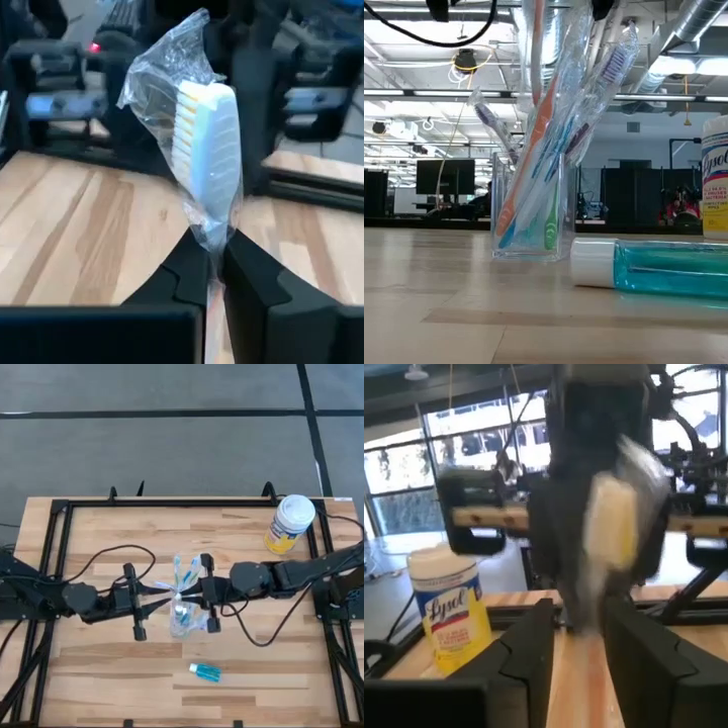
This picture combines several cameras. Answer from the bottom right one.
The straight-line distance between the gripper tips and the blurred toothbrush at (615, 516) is 3 cm.
